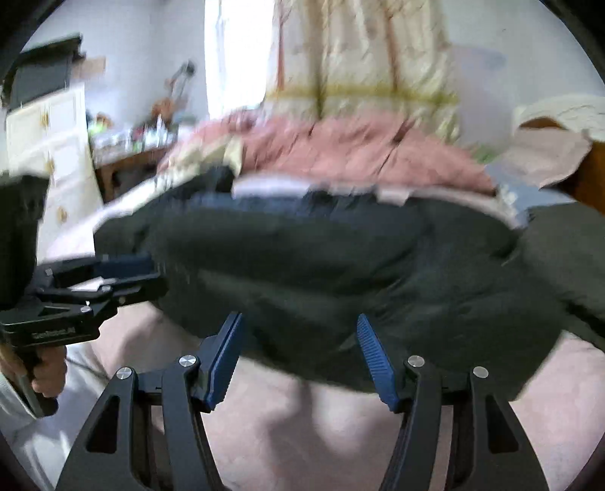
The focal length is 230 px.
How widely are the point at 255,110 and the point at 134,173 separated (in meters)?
1.142

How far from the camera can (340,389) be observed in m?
0.165

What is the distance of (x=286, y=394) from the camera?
0.540 feet

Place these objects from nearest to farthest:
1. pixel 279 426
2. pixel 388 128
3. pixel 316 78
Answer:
pixel 279 426 → pixel 388 128 → pixel 316 78

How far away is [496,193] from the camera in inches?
21.04

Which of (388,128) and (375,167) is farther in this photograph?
(388,128)

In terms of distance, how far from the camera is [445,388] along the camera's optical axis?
0.195ft

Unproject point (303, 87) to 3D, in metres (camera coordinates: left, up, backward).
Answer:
(-0.004, 0.987, -1.118)

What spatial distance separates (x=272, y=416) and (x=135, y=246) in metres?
0.234

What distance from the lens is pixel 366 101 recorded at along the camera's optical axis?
106.1 cm

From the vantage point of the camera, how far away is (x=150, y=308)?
0.256 meters

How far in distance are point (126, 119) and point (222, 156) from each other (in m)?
1.507

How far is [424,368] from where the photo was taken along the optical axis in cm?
6.7

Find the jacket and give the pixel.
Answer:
(321, 257)

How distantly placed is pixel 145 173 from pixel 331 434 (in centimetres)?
217.1

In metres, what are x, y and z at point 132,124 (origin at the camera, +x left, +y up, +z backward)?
(1.477, 1.129, -1.369)

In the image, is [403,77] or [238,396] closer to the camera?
[238,396]

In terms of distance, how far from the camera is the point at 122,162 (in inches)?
45.88
